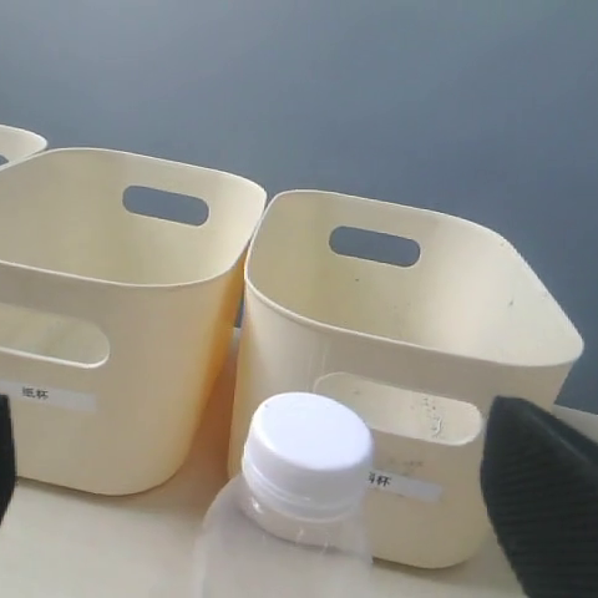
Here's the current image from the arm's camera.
Would the bin near (x=76, y=304) be cut away before the middle if you cropped the photo bit by bit from its right side?
A. no
B. yes
A. no
If the bin near (x=76, y=304) were dragged vertically to the bottom of the photo, would the bottom-right quarter contain it?
A. yes
B. no
B. no
